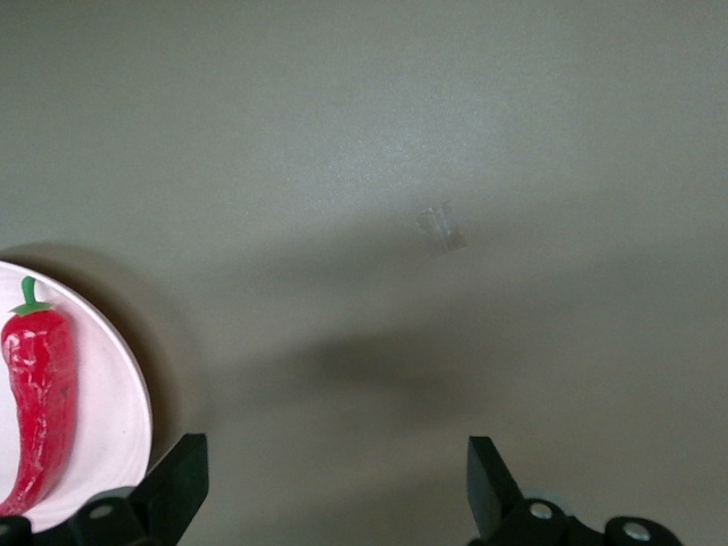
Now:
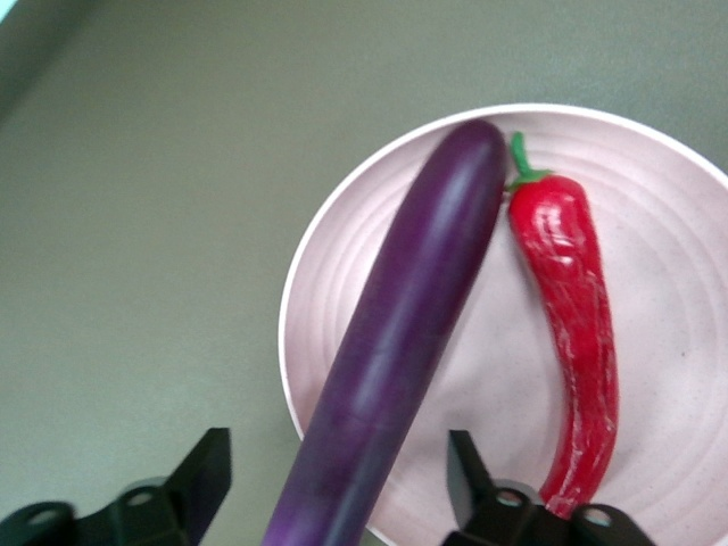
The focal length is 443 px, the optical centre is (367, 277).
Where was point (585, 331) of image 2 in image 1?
[27, 414]
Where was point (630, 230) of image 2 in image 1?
[104, 352]
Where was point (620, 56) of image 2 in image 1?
[127, 244]
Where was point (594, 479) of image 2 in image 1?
[27, 496]
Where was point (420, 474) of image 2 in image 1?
out of view
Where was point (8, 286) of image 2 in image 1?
out of view
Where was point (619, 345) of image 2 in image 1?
[87, 416]
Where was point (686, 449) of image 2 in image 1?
[106, 483]
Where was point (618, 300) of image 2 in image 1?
[91, 390]
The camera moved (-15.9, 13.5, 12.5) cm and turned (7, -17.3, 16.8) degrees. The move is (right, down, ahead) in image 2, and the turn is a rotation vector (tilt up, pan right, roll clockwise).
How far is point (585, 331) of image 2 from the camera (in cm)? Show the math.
Match in image 1: (27, 414)
Lens distortion: small
Corrected for the turn = (27, 414) rotated by (-7, 17.3, -16.8) degrees = (244, 517)
Parallax in x = 244 - 585 = -341 px
Pixels from centre = 244 - 367 = -123 px
Depth = (focal length * move right - pixels from centre * move ahead) / parallax = (443 * (-15.9) - (-123) * 12.5) / (-341) = (-7043.7 - (-1537.5)) / (-341) = -5506.2 / (-341) = 16.1 cm
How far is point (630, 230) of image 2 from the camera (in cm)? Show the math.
Match in image 1: (104, 352)
Lens distortion: small
Corrected for the turn = (104, 352) rotated by (-7, 17.3, -16.8) degrees = (291, 447)
Parallax in x = 291 - 630 = -339 px
Pixels from centre = 291 - 367 = -76 px
Depth = (focal length * move right - pixels from centre * move ahead) / parallax = (443 * (-15.9) - (-76) * 12.5) / (-339) = (-7043.7 - (-950)) / (-339) = -6093.7 / (-339) = 18.0 cm
